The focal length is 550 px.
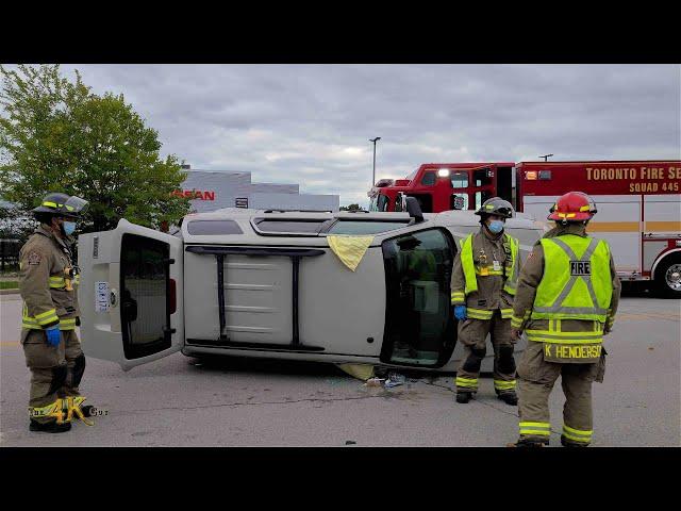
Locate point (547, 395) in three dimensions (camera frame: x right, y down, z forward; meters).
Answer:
(1.38, 0.93, 3.64)

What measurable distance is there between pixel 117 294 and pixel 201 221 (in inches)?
54.3

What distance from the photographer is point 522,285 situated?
11.9 ft

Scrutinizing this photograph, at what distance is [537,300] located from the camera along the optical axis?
3.61 metres

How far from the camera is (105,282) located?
16.1ft

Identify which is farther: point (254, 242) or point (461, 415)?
point (254, 242)

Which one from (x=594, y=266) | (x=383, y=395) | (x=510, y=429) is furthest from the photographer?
(x=383, y=395)

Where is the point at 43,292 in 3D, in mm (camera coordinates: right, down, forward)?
(-2202, 272, 4051)

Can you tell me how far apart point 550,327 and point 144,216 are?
15803mm

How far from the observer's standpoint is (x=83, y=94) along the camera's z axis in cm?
1683

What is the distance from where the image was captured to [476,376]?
4.91m

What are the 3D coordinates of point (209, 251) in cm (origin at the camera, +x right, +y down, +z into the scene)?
(-134, -4, 557)

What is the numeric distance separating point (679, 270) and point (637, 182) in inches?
87.6

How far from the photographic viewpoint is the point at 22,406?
4.81 m

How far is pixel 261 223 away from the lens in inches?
232

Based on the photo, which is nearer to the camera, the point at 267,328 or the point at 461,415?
the point at 461,415

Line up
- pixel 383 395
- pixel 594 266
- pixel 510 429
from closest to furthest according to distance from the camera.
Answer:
pixel 594 266 → pixel 510 429 → pixel 383 395

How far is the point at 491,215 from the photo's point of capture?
484 centimetres

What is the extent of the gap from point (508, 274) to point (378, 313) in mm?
1275

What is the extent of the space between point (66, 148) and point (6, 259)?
7800 mm

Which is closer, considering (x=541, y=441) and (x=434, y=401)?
(x=541, y=441)

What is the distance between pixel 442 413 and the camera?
4594 mm

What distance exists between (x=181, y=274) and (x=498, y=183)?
348 inches
